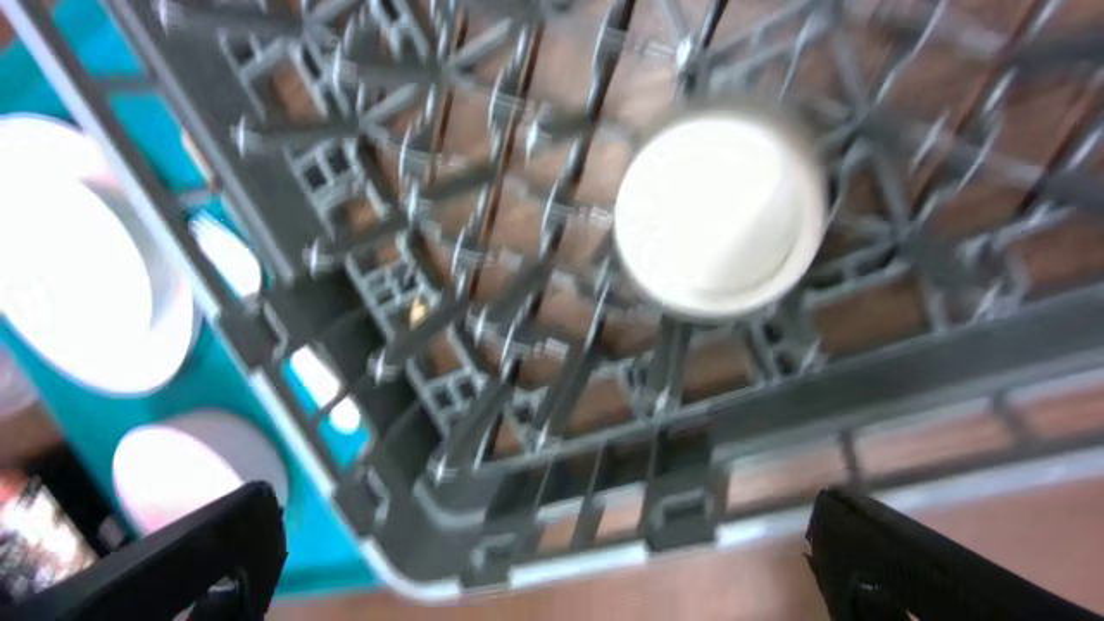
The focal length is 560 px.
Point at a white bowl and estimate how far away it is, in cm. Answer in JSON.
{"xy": [190, 457], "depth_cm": 36.2}
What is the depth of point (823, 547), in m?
0.091
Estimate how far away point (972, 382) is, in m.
0.209
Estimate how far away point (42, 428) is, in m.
0.475
